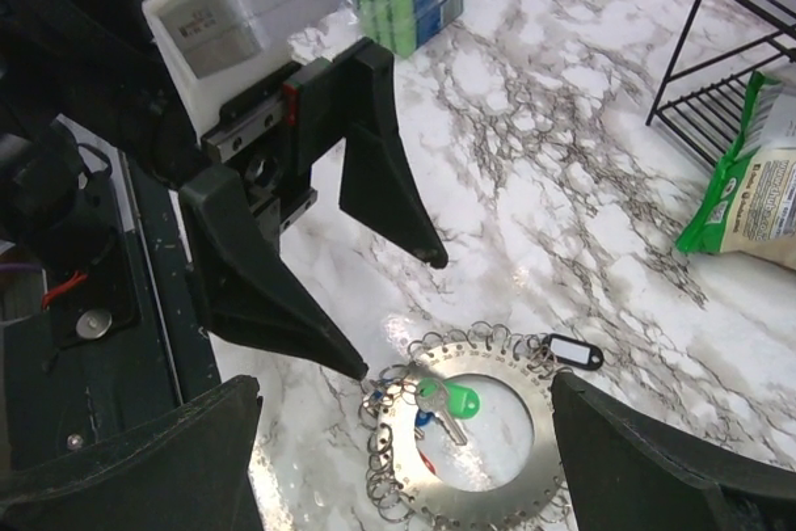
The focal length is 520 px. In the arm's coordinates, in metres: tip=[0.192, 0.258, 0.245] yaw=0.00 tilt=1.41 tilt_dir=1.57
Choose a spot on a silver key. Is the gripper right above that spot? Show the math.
Silver key: pixel (436, 400)
Going straight down, the gripper lands at: (428, 523)
Error right in the image ≈ 0.007 m
Error up in the image ≈ 0.087 m
Image right, in the arm's axes = (cos(yaw), sin(yaw)) = (cos(0.00), sin(0.00)) = (1.000, 0.000)
Image up, in the arm's axes = (-sin(yaw), cos(yaw)) = (0.000, 1.000)
Move = error right · image right + error up · image up = 0.007 · (1.000, 0.000) + 0.087 · (0.000, 1.000) = (0.007, 0.087) m
New position = tip + move = (0.192, 0.258) + (0.007, 0.087) = (0.199, 0.345) m
Distance to move = √(0.007² + 0.087²) = 0.087 m
Lined up (within 0.02 m)? 0.087 ≥ 0.02, so no
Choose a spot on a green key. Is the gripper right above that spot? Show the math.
Green key: pixel (464, 403)
Going straight down, the gripper lands at: (428, 523)
Error right in the image ≈ 0.028 m
Error up in the image ≈ 0.084 m
Image right, in the arm's axes = (cos(yaw), sin(yaw)) = (cos(0.00), sin(0.00)) = (1.000, 0.000)
Image up, in the arm's axes = (-sin(yaw), cos(yaw)) = (0.000, 1.000)
Move = error right · image right + error up · image up = 0.028 · (1.000, 0.000) + 0.084 · (0.000, 1.000) = (0.028, 0.084) m
New position = tip + move = (0.192, 0.258) + (0.028, 0.084) = (0.220, 0.342) m
Distance to move = √(0.028² + 0.084²) = 0.089 m
Lined up (within 0.02 m)? 0.089 ≥ 0.02, so no
